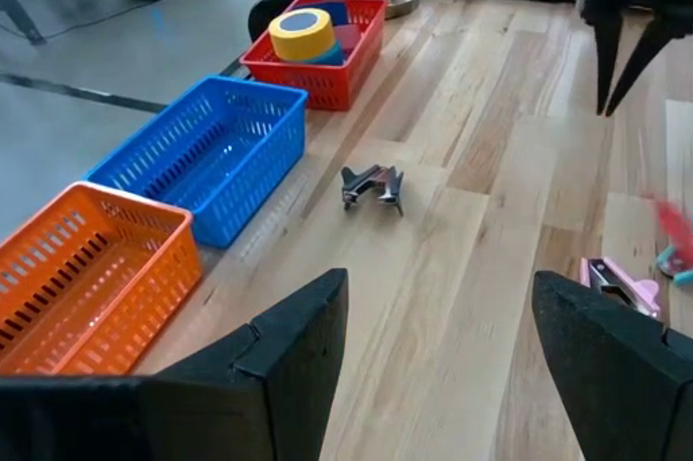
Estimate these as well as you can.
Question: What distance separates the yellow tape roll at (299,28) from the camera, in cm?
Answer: 41 centimeters

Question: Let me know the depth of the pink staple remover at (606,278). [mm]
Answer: 281 millimeters

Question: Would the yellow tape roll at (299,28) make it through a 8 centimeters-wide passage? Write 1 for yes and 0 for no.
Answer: 1

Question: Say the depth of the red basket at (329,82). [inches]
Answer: 17 inches

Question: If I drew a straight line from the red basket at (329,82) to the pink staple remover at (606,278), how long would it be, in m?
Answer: 0.30 meters

